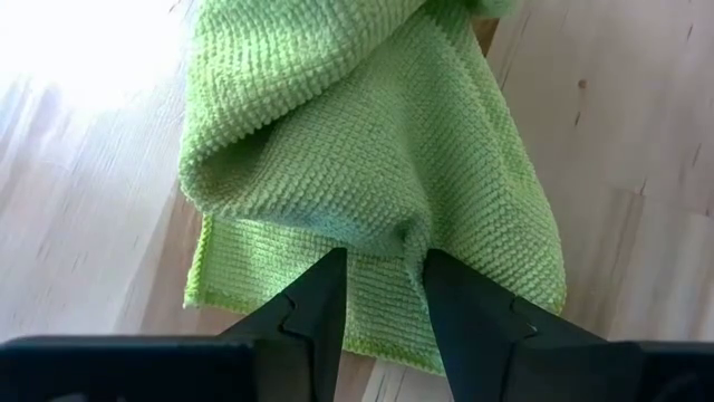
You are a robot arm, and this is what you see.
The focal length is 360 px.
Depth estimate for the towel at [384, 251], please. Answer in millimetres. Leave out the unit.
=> 100
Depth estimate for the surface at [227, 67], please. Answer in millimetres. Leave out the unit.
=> 88
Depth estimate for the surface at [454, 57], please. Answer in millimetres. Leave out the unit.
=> 101
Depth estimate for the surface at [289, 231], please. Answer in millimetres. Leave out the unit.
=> 108
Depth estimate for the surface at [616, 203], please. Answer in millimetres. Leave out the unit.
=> 101
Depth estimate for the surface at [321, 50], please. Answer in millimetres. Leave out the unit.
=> 87
